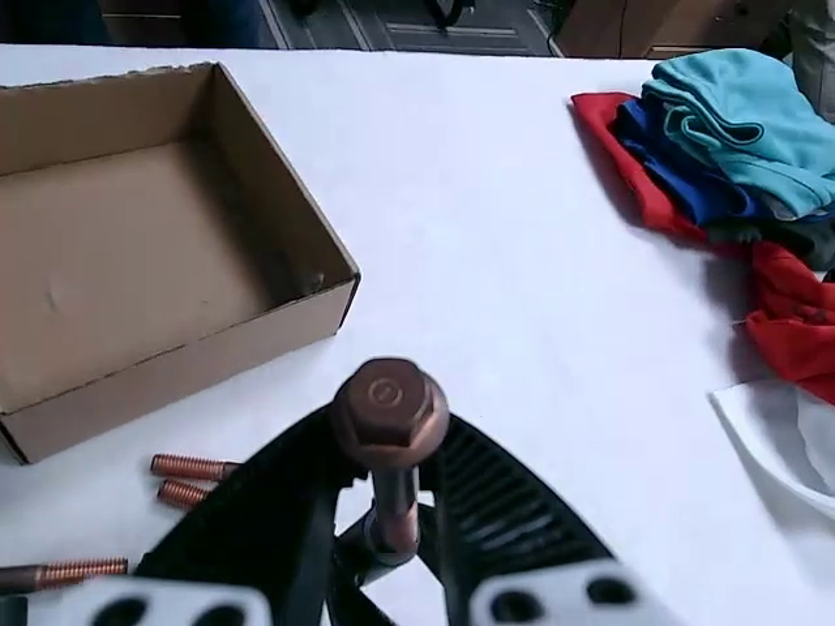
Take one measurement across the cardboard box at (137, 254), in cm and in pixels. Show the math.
Physical size ≈ 16.7 cm
Edges: (64, 84), (195, 390)
Apparent size = sqrt((195 - 64)^2 + (390 - 84)^2) = 333 px
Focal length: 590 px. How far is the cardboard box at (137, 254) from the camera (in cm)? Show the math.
Distance from the camera = focal length * physical size / apparent size = 590 * 16.7 / 333 = 29.6 cm
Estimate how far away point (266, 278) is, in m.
0.322
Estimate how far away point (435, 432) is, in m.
0.105
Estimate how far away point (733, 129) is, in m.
0.425
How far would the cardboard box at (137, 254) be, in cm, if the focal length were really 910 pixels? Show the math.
Distance from the camera = focal length * physical size / apparent size = 910 * 16.7 / 333 = 45.6 cm
